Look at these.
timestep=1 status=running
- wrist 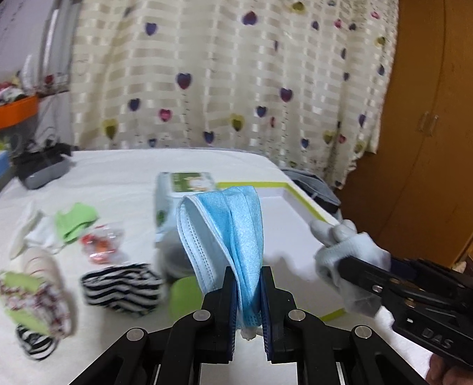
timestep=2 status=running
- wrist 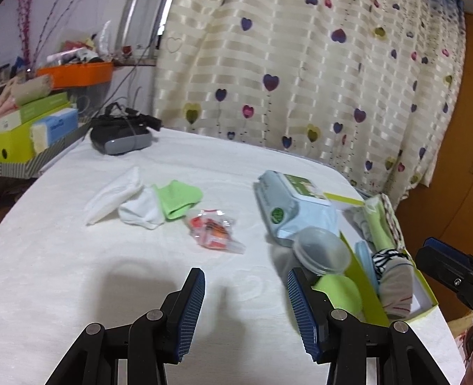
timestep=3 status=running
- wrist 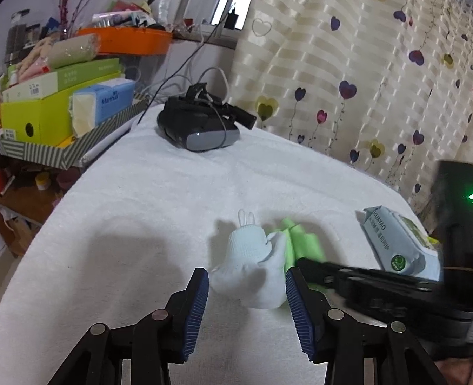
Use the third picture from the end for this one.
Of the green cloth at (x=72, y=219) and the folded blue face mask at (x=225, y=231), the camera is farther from the green cloth.
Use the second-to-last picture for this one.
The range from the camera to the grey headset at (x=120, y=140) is 39.4 centimetres.
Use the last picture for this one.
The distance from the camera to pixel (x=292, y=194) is 32.6 centimetres.
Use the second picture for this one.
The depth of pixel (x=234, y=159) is 50.5 centimetres.
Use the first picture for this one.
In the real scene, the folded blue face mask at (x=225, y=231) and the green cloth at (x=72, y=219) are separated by 27.4 centimetres, point to point.
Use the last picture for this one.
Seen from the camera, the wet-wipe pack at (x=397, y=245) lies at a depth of 23.8 centimetres.
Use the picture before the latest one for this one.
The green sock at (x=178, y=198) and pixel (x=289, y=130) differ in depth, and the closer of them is the green sock at (x=178, y=198).
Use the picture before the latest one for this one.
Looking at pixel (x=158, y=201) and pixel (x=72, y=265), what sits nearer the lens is pixel (x=72, y=265).
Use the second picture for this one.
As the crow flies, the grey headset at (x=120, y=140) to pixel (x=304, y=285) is 43.6 centimetres.
